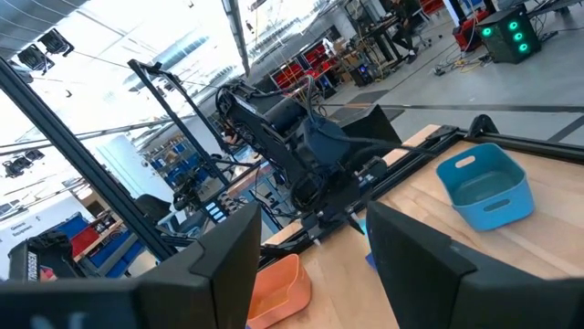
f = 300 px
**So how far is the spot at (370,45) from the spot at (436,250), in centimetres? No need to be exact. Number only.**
609

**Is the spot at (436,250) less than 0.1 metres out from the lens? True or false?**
true

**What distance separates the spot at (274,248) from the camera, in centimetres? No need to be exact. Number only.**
70

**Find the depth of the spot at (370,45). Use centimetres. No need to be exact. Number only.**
554

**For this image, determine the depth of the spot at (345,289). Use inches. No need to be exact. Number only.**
20

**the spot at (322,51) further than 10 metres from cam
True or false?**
false

